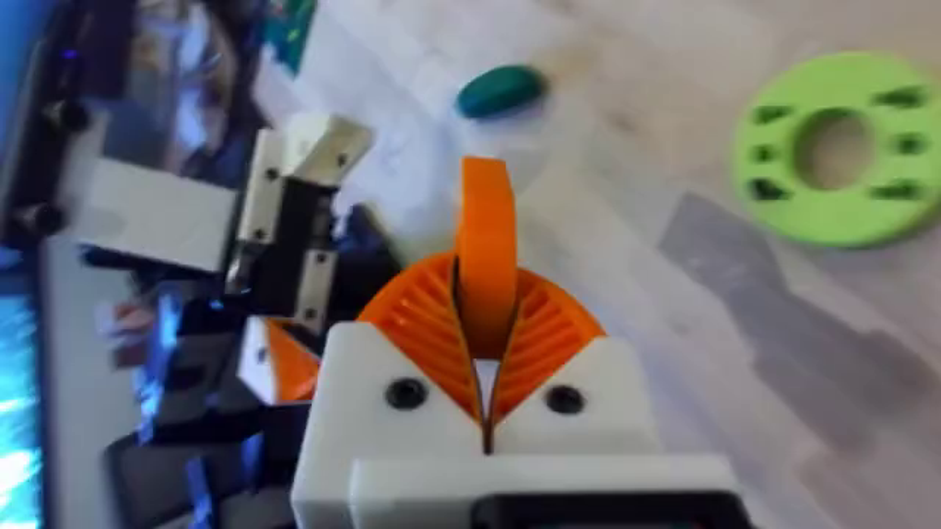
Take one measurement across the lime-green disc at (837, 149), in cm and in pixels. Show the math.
Real size ~ 9.2 cm
Edge pixels: (837, 55), (837, 246)
Apparent size = 246 - 55 = 191 px
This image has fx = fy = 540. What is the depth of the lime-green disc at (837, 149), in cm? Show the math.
Distance = focal length * real size / apparent size = 540 * 9.2 / 191 = 26.0 cm
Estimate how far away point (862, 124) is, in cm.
25.8
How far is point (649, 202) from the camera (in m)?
0.345
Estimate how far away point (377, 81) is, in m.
0.619
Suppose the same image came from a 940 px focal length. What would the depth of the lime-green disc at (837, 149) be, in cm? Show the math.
Distance = focal length * real size / apparent size = 940 * 9.2 / 191 = 45.3 cm
